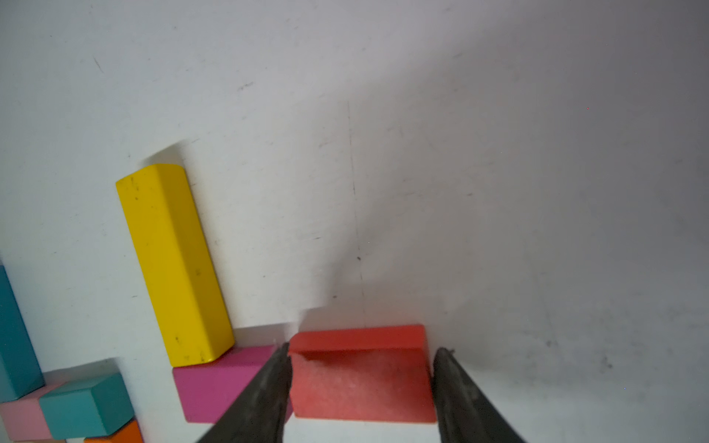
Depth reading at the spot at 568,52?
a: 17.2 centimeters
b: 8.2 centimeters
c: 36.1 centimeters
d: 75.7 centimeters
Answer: b
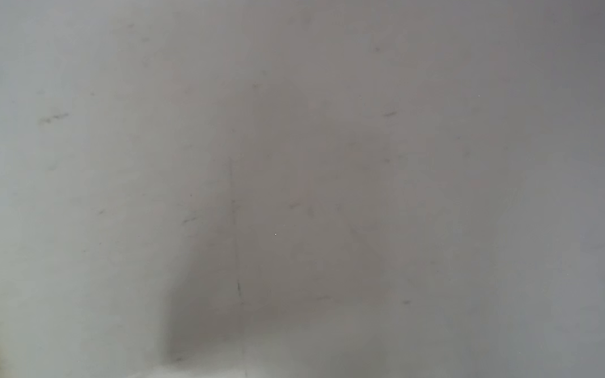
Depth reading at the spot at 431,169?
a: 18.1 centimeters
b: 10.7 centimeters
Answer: b
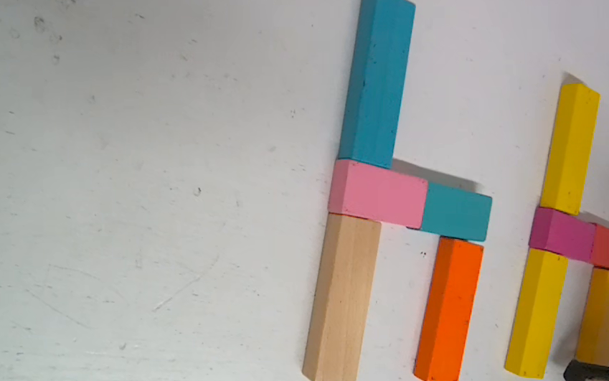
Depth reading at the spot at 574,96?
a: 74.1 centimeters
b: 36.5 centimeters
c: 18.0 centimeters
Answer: b
